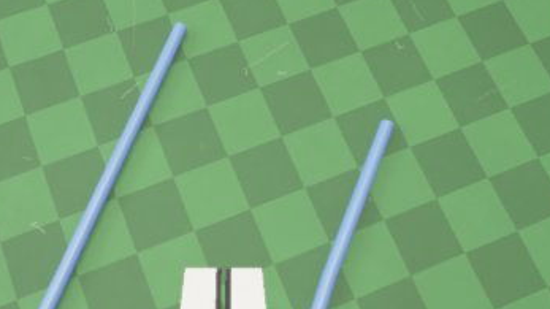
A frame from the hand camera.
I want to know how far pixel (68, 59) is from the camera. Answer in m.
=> around 0.203 m
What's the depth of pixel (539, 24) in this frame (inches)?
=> around 8.6 in
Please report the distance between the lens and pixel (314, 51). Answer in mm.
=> around 210 mm
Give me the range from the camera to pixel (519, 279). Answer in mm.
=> around 191 mm
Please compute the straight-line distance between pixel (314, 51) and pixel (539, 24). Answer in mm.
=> around 72 mm
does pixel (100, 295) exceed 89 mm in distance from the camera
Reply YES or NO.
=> YES
